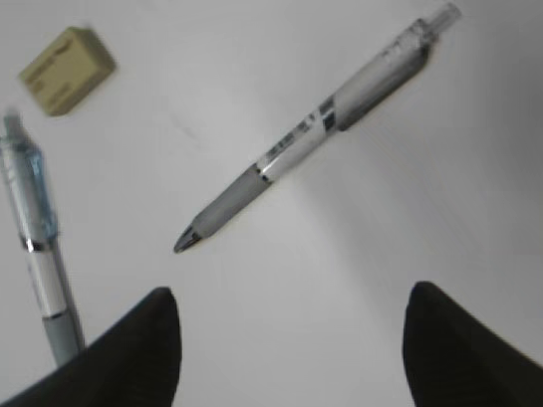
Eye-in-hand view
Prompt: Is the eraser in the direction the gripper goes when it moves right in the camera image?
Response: No.

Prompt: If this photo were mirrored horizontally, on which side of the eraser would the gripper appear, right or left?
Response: Left.

